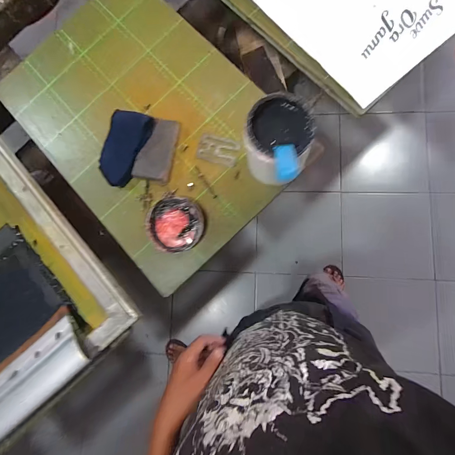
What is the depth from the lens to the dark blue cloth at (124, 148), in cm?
58.0
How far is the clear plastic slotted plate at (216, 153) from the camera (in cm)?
57.6
